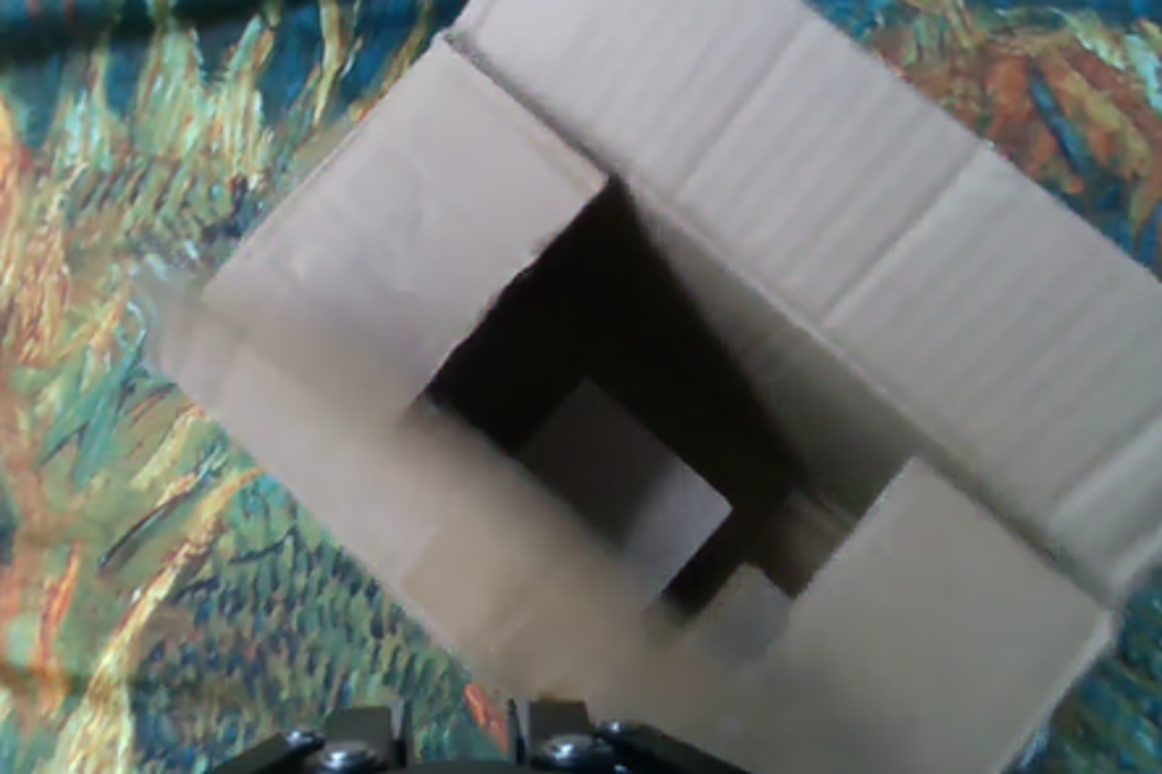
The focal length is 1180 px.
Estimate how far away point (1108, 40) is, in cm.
41.0
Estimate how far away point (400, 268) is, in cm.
27.5
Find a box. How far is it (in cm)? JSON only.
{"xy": [638, 494], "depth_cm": 39.0}
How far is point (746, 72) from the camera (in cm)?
25.8
